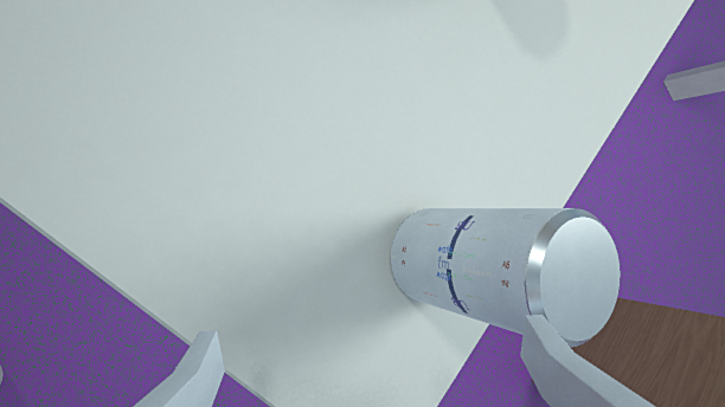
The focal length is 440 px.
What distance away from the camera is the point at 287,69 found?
10.43 inches

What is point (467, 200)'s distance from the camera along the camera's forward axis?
1.085 feet

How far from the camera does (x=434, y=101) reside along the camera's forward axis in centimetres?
31.7

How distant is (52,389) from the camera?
0.869 m

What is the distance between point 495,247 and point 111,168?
196 mm

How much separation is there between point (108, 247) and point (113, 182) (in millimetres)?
33

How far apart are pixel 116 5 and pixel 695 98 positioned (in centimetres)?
250.5

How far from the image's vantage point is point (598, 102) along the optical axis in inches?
16.01

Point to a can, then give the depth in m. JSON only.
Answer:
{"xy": [511, 266], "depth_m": 0.201}

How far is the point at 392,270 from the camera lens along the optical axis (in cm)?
29.2

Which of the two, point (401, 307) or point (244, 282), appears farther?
point (401, 307)

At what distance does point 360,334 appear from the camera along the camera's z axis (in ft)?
0.941

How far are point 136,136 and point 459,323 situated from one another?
24.7cm

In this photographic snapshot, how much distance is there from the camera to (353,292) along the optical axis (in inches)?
11.20

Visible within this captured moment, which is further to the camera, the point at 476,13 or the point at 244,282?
the point at 476,13

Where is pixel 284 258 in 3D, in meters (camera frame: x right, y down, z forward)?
(-0.047, 0.033, 0.263)

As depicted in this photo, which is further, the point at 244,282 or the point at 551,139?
the point at 551,139

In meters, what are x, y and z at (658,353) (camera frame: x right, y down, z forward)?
(0.875, 0.444, 1.291)
